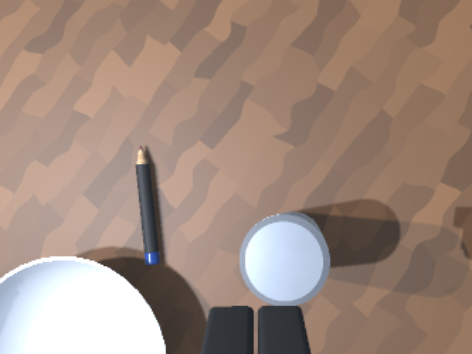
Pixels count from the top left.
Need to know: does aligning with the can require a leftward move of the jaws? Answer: No
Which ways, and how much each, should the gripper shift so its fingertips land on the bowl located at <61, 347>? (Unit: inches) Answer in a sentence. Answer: To touch the bowl, the robot must shift its gripper 7.0 inches to the left, 6.9 inches down and 10.1 inches forward.
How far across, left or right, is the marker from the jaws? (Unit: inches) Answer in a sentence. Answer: Taken left-right from the claw, the marker is located 3.9 inches to the left.
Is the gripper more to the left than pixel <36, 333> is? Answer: No
